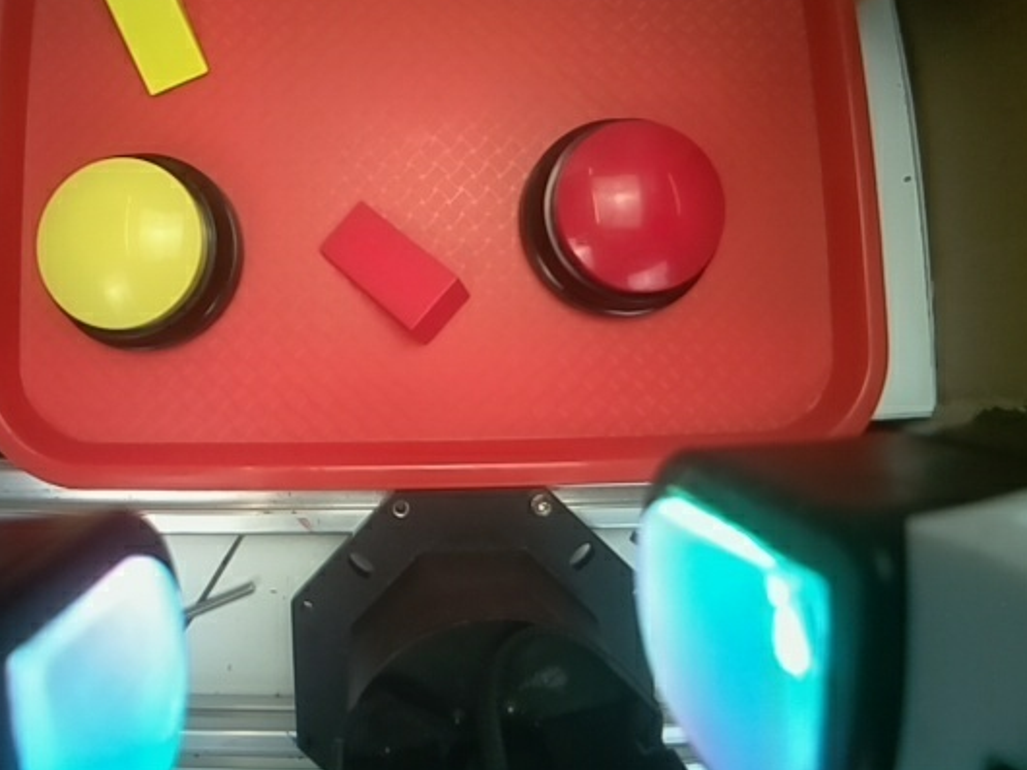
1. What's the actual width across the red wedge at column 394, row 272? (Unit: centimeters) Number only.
3
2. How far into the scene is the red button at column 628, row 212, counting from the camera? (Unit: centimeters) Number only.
25
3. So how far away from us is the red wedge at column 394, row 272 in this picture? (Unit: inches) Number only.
11
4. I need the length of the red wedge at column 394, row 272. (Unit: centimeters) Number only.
6
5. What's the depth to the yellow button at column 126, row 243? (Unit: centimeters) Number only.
25
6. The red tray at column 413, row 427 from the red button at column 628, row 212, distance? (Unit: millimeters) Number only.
128
